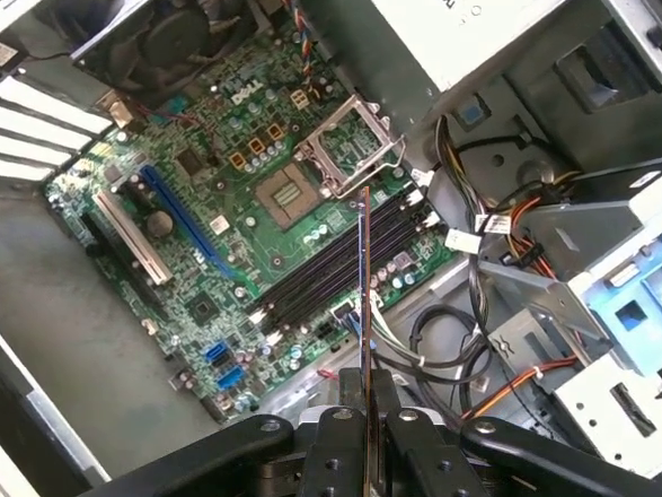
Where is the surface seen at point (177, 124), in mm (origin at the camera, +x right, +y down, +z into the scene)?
(-122, -98, 354)

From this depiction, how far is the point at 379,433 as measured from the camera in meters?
0.122

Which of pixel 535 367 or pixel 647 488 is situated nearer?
pixel 647 488

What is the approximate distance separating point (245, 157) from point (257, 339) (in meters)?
0.145

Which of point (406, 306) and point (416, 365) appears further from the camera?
point (406, 306)

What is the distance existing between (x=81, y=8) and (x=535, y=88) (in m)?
0.297

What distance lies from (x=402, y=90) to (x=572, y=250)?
0.155 meters

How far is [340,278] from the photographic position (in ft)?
1.148

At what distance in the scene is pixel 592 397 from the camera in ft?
0.683

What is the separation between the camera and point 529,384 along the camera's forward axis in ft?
1.017

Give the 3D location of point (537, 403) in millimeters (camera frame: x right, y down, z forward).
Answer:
(145, 109, 311)

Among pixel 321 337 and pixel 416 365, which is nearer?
pixel 416 365

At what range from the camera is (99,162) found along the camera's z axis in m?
0.358

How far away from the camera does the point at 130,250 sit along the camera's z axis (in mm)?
353

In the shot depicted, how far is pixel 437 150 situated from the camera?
0.340 metres

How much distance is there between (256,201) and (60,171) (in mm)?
162

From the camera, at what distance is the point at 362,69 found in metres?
0.301
